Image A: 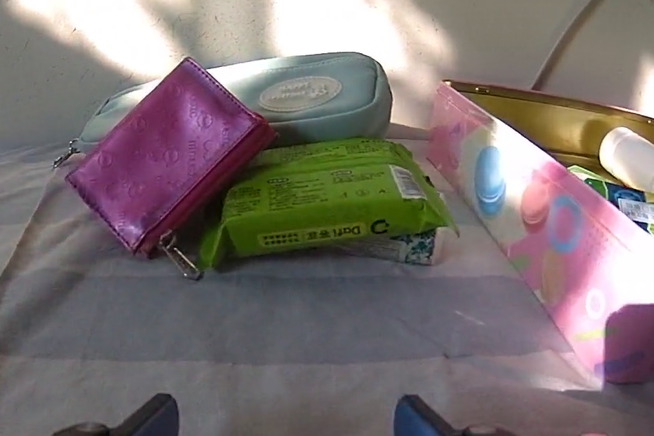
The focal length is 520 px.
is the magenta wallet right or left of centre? left
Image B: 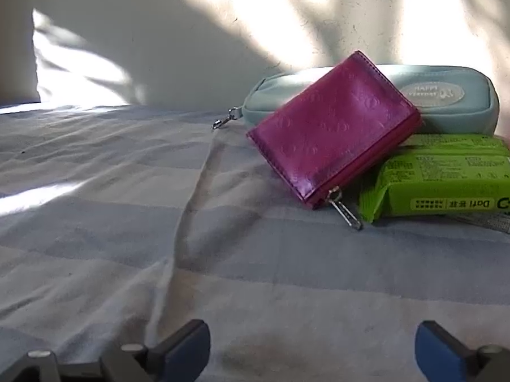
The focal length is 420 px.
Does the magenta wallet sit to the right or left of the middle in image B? right
